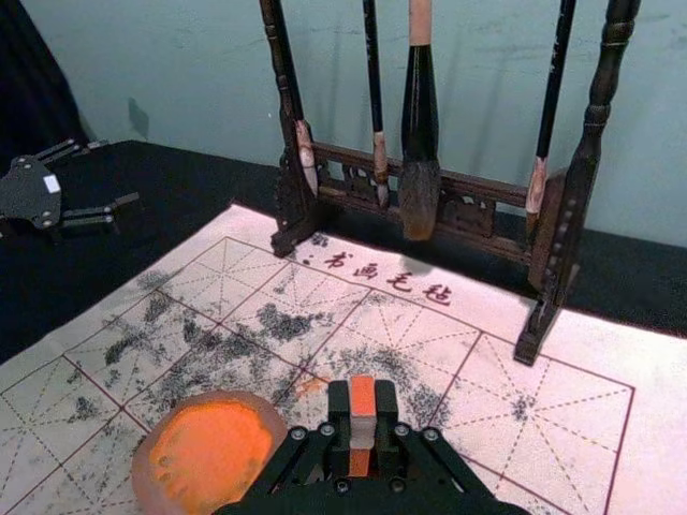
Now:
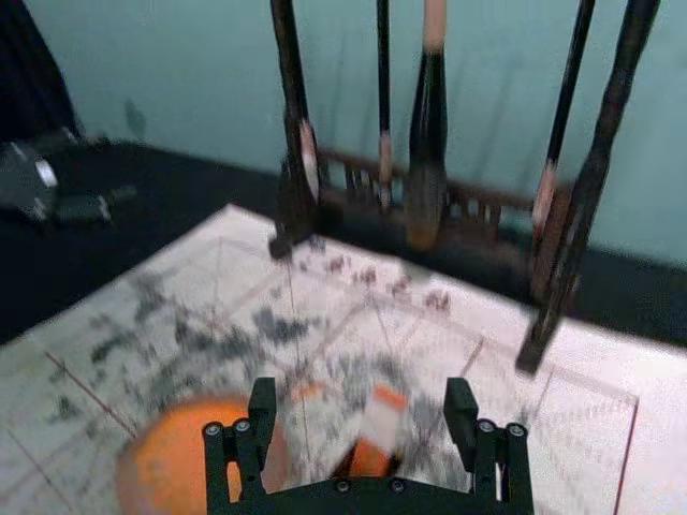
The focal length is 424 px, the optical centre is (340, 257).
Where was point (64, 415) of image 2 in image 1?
[82, 414]
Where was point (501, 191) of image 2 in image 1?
[497, 181]
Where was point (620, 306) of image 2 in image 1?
[619, 292]
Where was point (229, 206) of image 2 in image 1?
[231, 204]
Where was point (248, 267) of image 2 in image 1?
[252, 265]
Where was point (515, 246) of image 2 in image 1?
[511, 238]
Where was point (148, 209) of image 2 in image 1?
[154, 210]
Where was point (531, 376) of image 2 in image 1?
[530, 365]
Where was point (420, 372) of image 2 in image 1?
[420, 365]
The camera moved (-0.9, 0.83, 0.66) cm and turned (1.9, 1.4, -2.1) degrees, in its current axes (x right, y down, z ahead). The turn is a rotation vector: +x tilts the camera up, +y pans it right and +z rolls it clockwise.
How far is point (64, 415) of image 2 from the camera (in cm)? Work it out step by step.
Match in image 1: (82, 414)
Lens distortion: small
Without the rotation = (82, 414) rotated by (-1.9, -1.4, 2.1) degrees = (58, 423)
Disparity in y = 423 − 415 = 8 px, too small to triangulate
Estimated depth ≈ 29.9 cm
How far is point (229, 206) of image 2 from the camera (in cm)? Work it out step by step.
Match in image 1: (231, 204)
Lens distortion: small
Without the rotation = (231, 204) rotated by (-1.9, -1.4, 2.1) degrees = (222, 214)
Disparity in y = 214 − 206 = 8 px, too small to triangulate
Estimated depth ≈ 53.2 cm
